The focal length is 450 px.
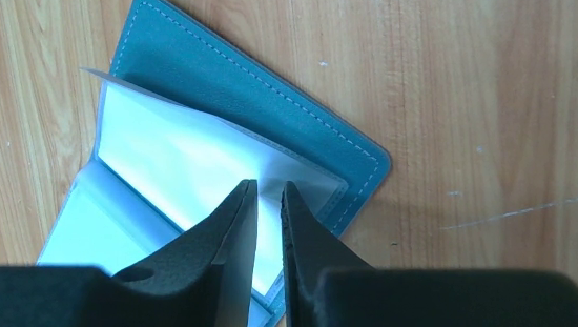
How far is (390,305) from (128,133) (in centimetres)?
15.3

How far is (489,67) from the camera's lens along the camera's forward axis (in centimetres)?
11.8

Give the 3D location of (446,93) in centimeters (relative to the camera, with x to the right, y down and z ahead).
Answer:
(4.4, -2.0, 12.5)

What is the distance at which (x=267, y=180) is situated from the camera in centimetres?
15.0

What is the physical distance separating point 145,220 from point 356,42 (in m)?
0.104

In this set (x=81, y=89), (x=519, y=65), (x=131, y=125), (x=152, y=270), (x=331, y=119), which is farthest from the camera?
(x=81, y=89)

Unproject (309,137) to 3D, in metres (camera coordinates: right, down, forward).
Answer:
(0.006, -0.009, 0.144)

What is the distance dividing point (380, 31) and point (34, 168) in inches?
7.05

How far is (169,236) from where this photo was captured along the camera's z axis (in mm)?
174

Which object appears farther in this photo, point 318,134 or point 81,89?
point 81,89

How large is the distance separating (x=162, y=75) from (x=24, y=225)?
131 millimetres

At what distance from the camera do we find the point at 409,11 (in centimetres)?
12.3

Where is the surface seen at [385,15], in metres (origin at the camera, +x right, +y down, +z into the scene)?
(0.027, -0.042, 0.126)

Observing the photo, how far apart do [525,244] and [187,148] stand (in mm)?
110

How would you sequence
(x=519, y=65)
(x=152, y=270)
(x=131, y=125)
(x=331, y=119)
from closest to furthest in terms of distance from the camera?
(x=152, y=270) < (x=519, y=65) < (x=331, y=119) < (x=131, y=125)

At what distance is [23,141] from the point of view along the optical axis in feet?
0.707

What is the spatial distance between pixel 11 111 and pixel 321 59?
163 mm

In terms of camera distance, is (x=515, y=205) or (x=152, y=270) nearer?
(x=152, y=270)

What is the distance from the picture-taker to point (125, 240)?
0.584ft

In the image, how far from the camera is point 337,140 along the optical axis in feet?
0.461

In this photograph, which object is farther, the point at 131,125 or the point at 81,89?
the point at 81,89

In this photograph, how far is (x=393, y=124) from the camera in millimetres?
134

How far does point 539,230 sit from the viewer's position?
0.125 m
